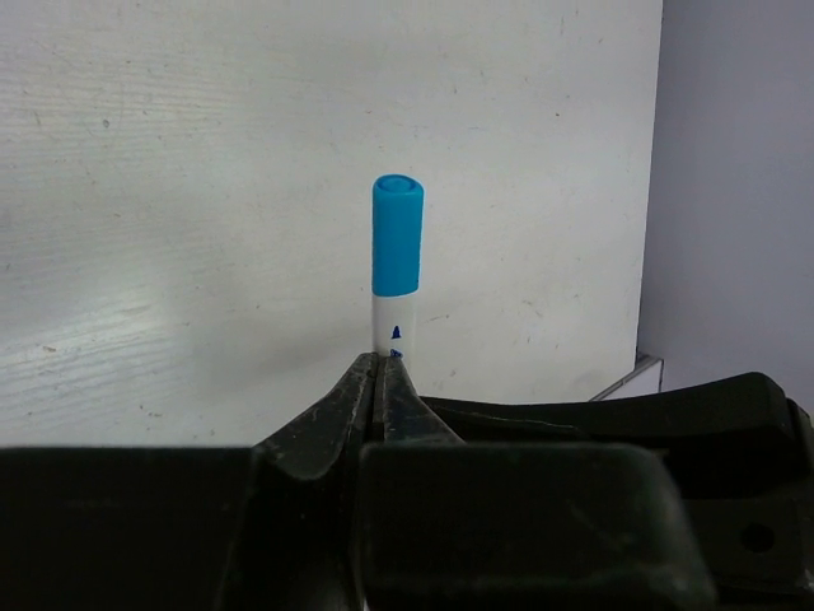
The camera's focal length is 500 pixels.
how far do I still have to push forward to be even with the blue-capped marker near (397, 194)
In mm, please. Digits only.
10

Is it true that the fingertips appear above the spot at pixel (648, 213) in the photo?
no

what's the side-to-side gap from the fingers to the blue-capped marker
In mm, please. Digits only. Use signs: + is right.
5

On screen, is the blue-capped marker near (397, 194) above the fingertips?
yes

